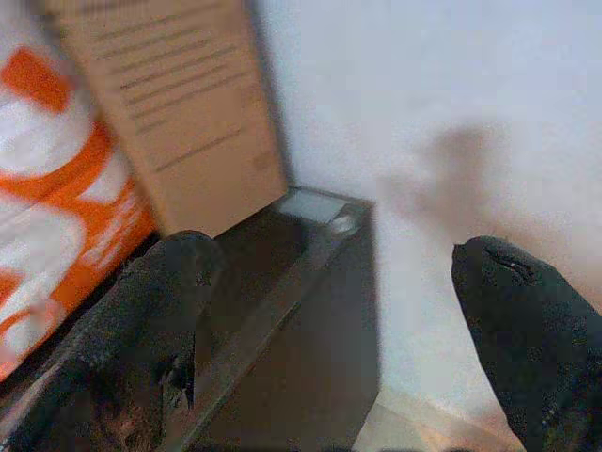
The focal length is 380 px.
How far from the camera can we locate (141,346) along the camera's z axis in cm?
6.5

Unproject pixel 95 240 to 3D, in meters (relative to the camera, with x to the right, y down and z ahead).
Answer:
(-0.244, 0.018, 0.446)

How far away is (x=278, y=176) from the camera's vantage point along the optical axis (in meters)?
0.57

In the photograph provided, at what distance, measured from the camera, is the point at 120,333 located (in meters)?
0.06

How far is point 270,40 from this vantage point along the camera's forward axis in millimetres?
455

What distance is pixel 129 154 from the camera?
17.31 inches

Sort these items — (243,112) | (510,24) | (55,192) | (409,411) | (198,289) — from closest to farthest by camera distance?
1. (198,289)
2. (510,24)
3. (55,192)
4. (243,112)
5. (409,411)

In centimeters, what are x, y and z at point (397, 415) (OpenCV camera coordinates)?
(20.7, 42.5, 85.1)

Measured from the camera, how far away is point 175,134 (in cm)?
46.6

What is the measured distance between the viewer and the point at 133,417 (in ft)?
0.21

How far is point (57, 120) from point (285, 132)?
0.27 metres

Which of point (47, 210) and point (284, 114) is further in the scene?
point (284, 114)

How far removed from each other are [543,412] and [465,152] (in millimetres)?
407

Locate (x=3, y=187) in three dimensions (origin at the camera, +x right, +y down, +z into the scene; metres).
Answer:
(-0.292, -0.036, 0.369)

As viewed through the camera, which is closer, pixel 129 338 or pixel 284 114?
pixel 129 338

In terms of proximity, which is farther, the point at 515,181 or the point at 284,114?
the point at 284,114

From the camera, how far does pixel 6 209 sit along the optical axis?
37.8 cm

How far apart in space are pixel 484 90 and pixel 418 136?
8.6cm

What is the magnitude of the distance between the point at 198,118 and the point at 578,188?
434 millimetres

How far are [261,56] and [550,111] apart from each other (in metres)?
0.32

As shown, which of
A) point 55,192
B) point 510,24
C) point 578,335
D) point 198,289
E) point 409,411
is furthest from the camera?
point 409,411

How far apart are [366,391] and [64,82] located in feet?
2.35

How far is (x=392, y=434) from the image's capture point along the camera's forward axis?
827 mm
